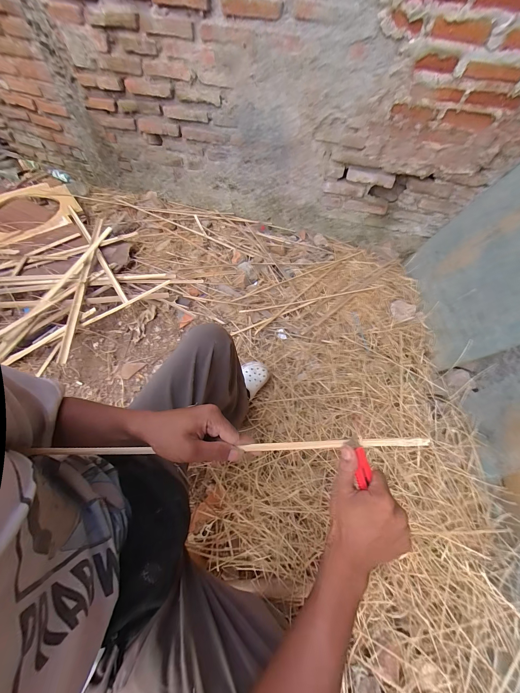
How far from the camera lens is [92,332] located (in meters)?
1.080

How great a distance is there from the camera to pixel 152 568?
37.2 cm

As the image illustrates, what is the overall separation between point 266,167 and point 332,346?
947 millimetres

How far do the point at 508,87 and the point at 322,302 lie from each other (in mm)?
946

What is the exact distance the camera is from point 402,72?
0.922 meters

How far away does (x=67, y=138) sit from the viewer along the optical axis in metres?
1.429

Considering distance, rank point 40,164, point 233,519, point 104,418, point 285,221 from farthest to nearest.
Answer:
1. point 40,164
2. point 285,221
3. point 233,519
4. point 104,418

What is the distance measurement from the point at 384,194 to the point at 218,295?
3.289 feet

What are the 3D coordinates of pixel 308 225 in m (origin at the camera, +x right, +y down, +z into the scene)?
(0.270, -0.673, 1.419)

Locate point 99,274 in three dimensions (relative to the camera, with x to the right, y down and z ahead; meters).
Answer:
(-0.685, -0.309, 1.093)

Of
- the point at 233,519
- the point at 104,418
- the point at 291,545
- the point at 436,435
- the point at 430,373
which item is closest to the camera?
the point at 104,418

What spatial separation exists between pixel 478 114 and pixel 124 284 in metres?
1.543

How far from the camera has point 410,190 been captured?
1.229m

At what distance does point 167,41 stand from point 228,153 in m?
0.419

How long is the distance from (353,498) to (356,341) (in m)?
0.851

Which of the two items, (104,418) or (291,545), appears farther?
(291,545)

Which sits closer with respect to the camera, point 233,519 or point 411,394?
point 233,519

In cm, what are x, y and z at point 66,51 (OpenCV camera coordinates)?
(-86.4, -131.6, 113.8)

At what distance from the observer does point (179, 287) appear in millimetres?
1171

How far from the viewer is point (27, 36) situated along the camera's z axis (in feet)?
3.821

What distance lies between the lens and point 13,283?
1.057 meters

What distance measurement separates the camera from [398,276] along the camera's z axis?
1265mm

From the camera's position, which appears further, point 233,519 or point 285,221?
point 285,221
